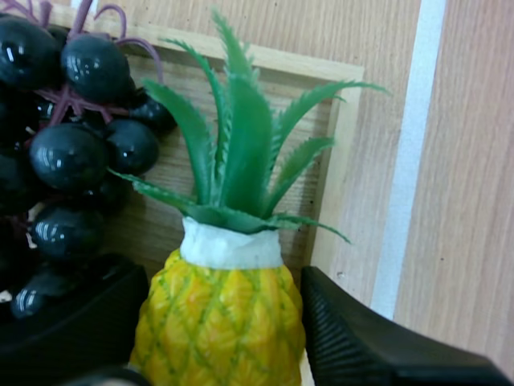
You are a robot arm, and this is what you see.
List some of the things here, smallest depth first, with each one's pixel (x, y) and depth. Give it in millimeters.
black plastic grape bunch: [72, 110]; 116 mm
wooden tray: [148, 230]; 138 mm

